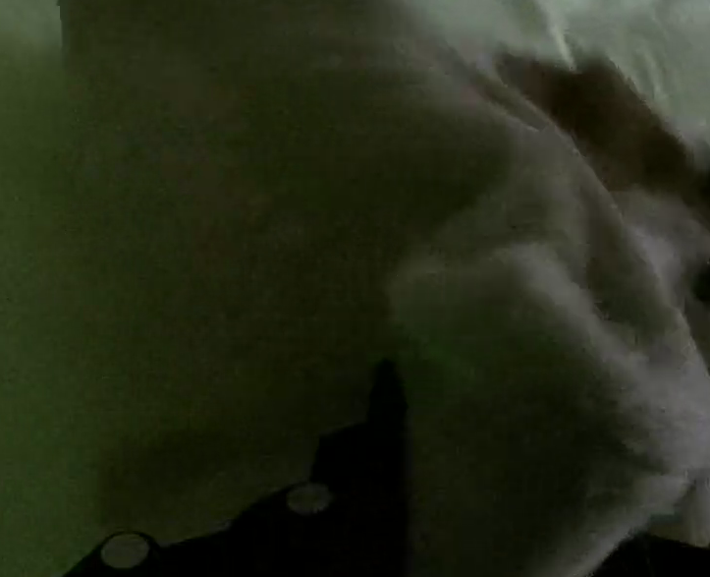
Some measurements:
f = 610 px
- What's the distance from my viewpoint to pixel (642, 6)? In mm, please. Roughly is fine. Answer in JSON.
- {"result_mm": 442}
- Depth to pixel (586, 4), please. In mm, please. Roughly is fine. Answer in JSON.
- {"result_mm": 424}
- How far does pixel (682, 127) lie from the point of view of this shot? In mm, please. Roughly is fine. Answer in JSON.
- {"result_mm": 349}
- Give the 3D distance separating pixel (642, 6) and pixel (28, 25). In mm, please. Roughly is fine. Answer in JSON.
- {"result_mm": 484}
- Which one is closer to the lens, pixel (706, 39) or pixel (28, 25), in this image? Answer in JSON.
- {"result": "pixel (28, 25)"}
- What's the range from the camera to pixel (570, 5)? In mm, please. Roughly is fine. Answer in JSON.
- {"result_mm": 418}
- Estimate the distance that separates pixel (586, 4) and pixel (570, 5). In mm, please. Roughly is fine. Answer in JSON.
- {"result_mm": 20}
- Distance of pixel (691, 120) from the lens? In mm, please. Roughly is fine. Answer in JSON.
- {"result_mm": 355}
